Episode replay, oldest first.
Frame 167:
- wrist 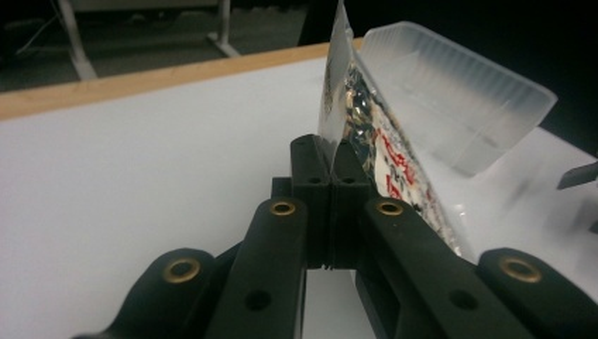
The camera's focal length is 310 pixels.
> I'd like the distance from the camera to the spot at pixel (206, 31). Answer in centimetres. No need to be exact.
194
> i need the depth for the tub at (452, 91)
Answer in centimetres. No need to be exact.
47
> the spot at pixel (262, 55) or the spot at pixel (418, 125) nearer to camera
spot at pixel (418, 125)
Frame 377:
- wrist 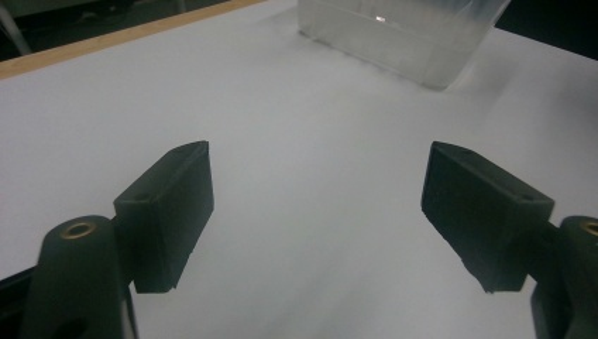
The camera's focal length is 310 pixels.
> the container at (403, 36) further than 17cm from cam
Yes.
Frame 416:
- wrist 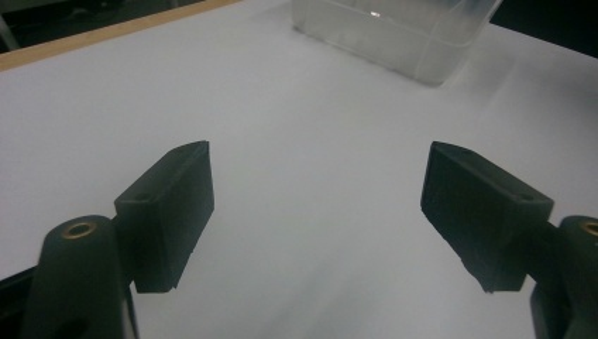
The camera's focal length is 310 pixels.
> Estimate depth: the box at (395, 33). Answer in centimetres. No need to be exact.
33
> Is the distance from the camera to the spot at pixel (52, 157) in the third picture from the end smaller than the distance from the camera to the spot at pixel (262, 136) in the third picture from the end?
Yes.
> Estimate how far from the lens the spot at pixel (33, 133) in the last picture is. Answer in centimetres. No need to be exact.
24
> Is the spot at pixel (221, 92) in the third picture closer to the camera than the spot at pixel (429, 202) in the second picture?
No.
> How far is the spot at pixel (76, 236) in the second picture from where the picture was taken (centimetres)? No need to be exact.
6
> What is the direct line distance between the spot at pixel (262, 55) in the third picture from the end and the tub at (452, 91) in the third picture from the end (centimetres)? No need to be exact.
31
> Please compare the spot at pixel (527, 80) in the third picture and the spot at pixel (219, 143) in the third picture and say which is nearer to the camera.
spot at pixel (219, 143) in the third picture
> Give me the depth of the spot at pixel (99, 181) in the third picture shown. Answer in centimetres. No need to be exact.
22
